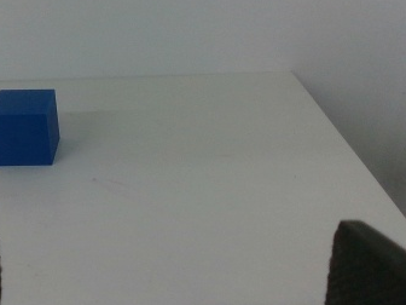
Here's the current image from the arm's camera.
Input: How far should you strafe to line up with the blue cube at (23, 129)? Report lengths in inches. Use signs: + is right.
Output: -4.0
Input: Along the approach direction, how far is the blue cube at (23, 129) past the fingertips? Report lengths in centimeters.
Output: 32.4
